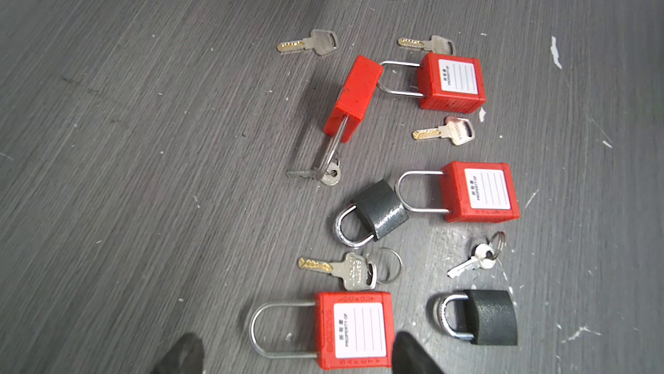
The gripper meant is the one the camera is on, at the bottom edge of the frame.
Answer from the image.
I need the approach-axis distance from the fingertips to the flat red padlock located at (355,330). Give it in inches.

2.6in

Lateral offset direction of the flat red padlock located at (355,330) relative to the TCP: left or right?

right

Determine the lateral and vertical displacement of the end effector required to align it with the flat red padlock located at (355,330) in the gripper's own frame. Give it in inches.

right: 1.5in, then down: 2.9in

